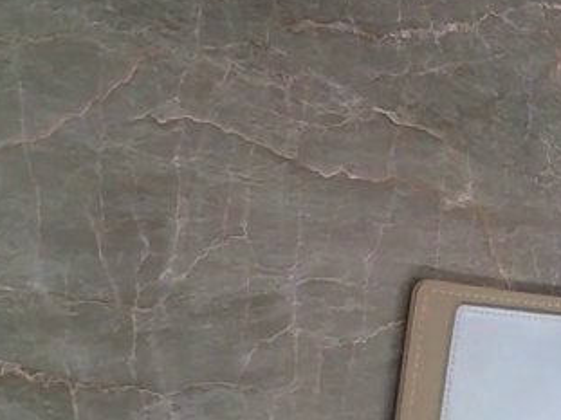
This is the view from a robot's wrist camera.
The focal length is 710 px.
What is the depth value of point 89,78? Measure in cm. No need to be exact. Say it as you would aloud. twenty centimetres
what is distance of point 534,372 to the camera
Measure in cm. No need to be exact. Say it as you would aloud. twenty-two centimetres
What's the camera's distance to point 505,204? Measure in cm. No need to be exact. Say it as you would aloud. twenty-three centimetres
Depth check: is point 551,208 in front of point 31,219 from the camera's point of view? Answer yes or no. no
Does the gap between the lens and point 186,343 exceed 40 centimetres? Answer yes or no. no
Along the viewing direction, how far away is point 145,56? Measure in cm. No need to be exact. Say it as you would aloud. twenty centimetres
